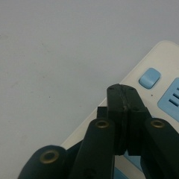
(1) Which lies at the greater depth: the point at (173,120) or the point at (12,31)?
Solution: The point at (12,31).
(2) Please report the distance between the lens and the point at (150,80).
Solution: 0.120 m.
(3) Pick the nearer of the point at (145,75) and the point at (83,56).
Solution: The point at (145,75).
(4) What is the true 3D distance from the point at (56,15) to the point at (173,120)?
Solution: 0.185 m.
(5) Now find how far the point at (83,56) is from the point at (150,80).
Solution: 0.081 m.
